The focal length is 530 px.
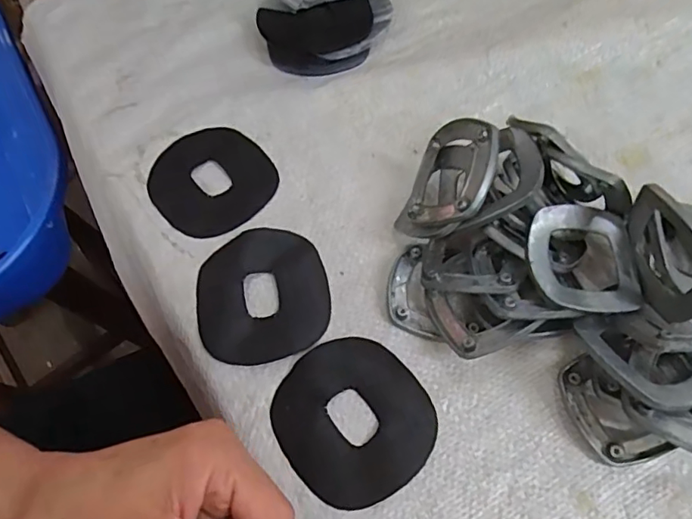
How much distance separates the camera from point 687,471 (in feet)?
0.826

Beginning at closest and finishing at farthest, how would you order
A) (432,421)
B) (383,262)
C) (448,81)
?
1. (432,421)
2. (383,262)
3. (448,81)

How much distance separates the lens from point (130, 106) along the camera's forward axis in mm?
380

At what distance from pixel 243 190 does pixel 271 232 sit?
0.135 ft

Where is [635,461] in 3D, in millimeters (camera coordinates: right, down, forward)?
(142, 99, 254)

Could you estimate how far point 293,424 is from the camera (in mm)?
274

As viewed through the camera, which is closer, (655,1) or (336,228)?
(336,228)

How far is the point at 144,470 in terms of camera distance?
19.3 centimetres

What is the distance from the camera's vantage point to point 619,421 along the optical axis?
0.265 meters

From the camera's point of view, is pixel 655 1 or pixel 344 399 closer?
pixel 344 399

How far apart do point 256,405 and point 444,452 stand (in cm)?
10.1

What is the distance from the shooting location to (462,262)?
0.985 feet

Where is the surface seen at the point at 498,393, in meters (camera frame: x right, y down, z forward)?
(0.081, 0.071, 0.277)

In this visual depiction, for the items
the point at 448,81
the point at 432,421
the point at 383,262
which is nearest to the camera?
the point at 432,421

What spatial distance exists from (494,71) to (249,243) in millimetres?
208

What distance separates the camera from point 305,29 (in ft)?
1.289

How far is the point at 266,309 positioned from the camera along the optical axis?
30.6 centimetres

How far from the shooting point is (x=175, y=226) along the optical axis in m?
0.333

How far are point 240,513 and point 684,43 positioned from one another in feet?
1.347

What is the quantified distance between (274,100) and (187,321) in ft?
0.564

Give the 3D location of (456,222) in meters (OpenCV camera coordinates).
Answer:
(0.058, -0.019, 0.276)

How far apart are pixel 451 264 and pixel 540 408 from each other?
0.090 meters

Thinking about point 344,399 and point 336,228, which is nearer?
point 344,399
